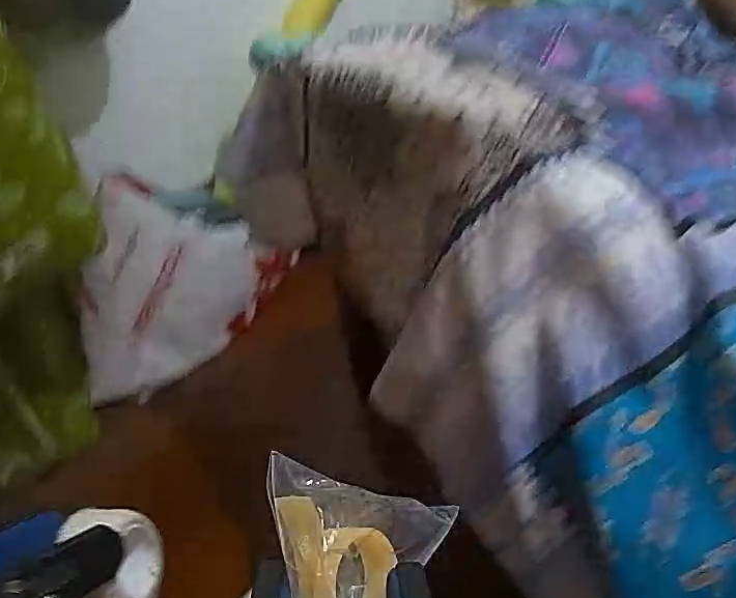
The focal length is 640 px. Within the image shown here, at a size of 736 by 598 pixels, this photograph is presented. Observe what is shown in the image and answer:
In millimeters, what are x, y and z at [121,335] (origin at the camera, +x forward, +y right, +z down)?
(851, -343, 43)

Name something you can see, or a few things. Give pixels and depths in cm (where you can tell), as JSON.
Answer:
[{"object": "small clear plastic bag", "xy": [348, 559]}, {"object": "bandage roll", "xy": [132, 559], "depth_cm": 18.8}]

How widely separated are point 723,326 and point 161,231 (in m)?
0.723

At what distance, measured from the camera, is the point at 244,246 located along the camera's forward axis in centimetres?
90.3

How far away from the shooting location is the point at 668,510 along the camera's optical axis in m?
0.252

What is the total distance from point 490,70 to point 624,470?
24.8 centimetres

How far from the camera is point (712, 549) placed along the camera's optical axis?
0.233 metres

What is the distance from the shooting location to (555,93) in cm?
33.9

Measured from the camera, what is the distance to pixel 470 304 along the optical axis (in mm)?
323

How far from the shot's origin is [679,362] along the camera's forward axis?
0.901ft

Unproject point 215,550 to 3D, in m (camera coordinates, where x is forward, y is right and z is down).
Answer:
(0.706, -0.183, 0.297)

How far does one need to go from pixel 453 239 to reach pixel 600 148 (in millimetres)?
95

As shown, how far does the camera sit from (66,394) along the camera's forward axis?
80.0 centimetres

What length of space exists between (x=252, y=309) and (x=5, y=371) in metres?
0.384

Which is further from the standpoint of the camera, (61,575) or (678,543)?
(678,543)

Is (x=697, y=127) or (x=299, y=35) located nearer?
(x=697, y=127)

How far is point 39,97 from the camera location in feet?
1.819

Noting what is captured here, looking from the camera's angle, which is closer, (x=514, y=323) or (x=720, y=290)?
(x=720, y=290)
